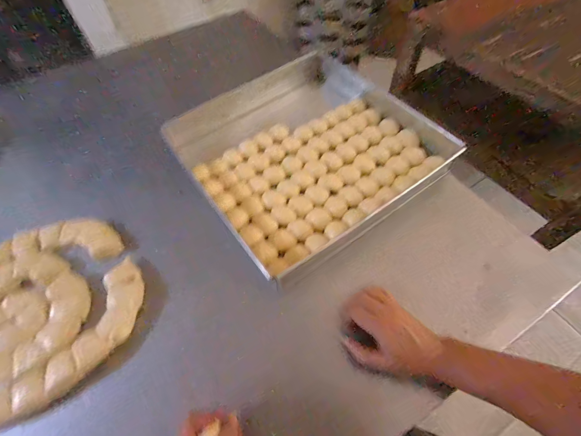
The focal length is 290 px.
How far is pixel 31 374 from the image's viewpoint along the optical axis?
1.238 ft

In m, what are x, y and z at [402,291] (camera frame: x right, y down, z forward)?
(0.176, 0.115, 0.455)

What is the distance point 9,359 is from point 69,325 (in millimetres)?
79

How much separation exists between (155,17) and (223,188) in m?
1.83

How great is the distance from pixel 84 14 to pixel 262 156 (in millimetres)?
1691

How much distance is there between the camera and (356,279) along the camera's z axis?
0.46 meters

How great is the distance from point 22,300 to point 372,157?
62.1 cm

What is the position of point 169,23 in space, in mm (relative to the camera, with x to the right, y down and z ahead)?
(-761, -1217, 1820)

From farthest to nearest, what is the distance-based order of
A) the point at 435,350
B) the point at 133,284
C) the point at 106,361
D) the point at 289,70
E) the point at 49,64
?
the point at 49,64, the point at 289,70, the point at 133,284, the point at 106,361, the point at 435,350

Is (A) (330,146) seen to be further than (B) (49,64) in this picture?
No

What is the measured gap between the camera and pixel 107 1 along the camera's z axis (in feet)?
5.14

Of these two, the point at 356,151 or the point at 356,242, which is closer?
the point at 356,242

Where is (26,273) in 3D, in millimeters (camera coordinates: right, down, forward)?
(-421, 88, 462)

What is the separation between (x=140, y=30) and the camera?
1.75 meters

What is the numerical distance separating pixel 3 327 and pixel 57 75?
0.81 meters

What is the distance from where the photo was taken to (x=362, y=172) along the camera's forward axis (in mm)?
542

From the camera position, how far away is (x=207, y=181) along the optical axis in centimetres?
53.2

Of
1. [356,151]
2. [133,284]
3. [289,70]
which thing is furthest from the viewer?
[289,70]

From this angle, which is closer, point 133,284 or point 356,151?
point 133,284

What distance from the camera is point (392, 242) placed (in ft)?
1.54

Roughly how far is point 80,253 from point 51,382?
7.74 inches

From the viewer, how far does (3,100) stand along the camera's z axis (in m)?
0.80

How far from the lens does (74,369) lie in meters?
0.38
